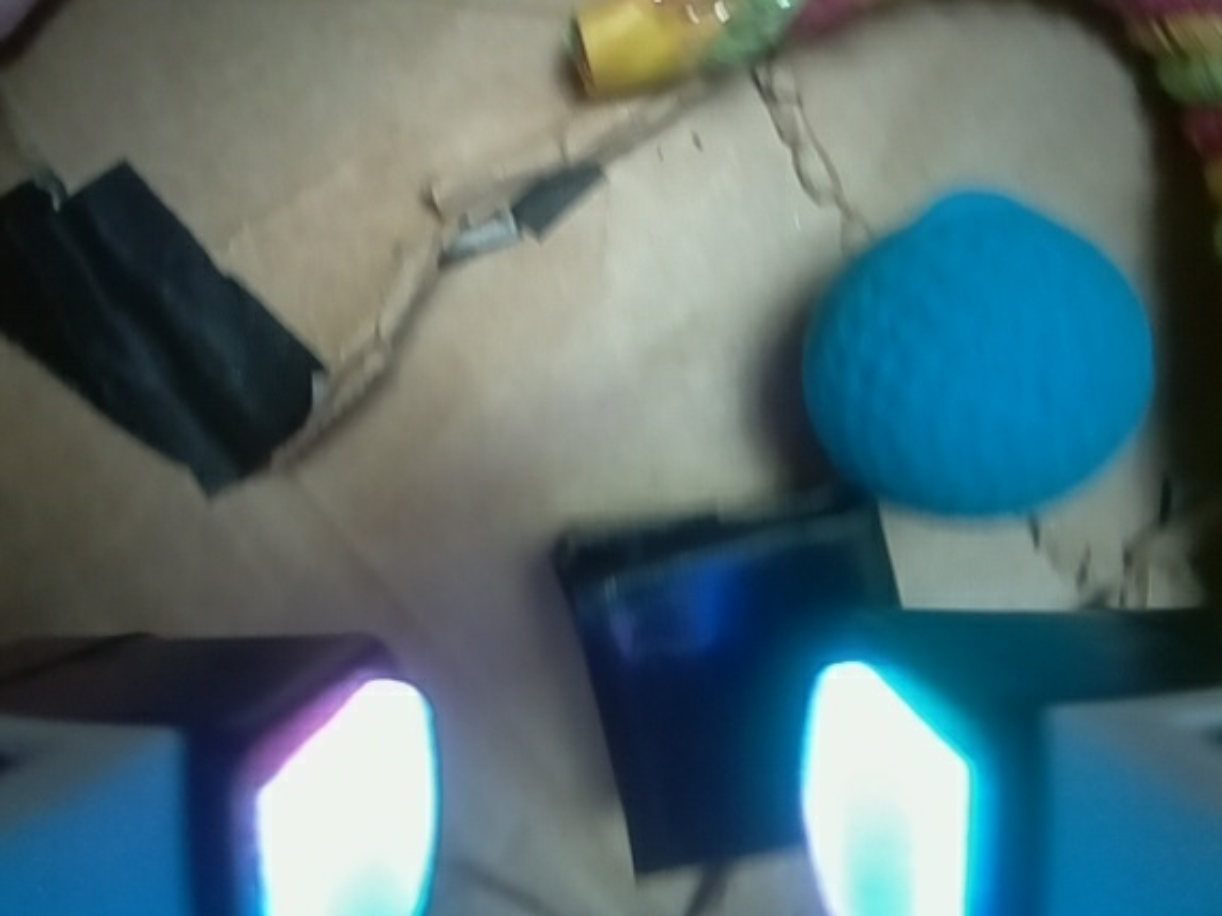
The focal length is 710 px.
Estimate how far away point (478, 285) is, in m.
0.102
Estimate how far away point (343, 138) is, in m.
0.097
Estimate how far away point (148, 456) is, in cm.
9.8
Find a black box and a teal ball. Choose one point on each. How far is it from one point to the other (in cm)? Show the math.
Black box: at (722, 655), depth: about 8.8 cm
Teal ball: at (976, 354), depth: about 7.5 cm
Offset in the image plane: about 4.4 cm
Depth offset = 8.8 - 7.5 = 1.3 cm
Straight-line distance = sqrt(offset in the image plane^2 + depth offset^2) = sqrt(4.4^2 + 1.3^2) = 4.6 cm
